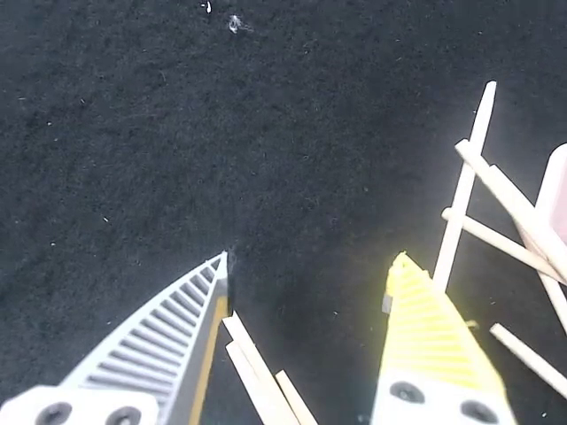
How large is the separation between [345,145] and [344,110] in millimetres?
20

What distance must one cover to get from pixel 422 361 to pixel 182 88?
16.1cm

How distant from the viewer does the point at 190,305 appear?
0.110 metres

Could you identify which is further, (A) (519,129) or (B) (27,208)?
(A) (519,129)

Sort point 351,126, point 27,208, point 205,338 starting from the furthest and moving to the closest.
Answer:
point 351,126
point 27,208
point 205,338

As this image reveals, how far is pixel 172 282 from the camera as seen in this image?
16.2 centimetres

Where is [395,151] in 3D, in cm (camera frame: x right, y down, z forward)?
(5.9, -2.7, 19.7)

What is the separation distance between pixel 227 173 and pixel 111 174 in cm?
5.0

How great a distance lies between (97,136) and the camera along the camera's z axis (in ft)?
0.594

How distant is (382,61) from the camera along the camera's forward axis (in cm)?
21.6

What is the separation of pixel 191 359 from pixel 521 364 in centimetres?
14.3

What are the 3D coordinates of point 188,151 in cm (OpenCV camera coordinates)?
(-3.9, -2.5, 18.3)

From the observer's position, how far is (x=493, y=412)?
6.8 cm

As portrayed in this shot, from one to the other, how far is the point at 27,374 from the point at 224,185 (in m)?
0.103

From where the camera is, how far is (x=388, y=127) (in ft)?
0.660

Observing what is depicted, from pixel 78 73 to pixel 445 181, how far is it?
0.596 ft

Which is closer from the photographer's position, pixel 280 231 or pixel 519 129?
pixel 280 231

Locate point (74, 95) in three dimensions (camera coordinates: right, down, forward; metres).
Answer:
(-0.092, -0.052, 0.187)

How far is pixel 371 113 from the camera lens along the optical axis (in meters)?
0.203

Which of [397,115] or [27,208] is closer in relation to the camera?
[27,208]

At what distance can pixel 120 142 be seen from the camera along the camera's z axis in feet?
0.595

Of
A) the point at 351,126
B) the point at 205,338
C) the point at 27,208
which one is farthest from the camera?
the point at 351,126

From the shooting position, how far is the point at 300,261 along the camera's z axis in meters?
0.172
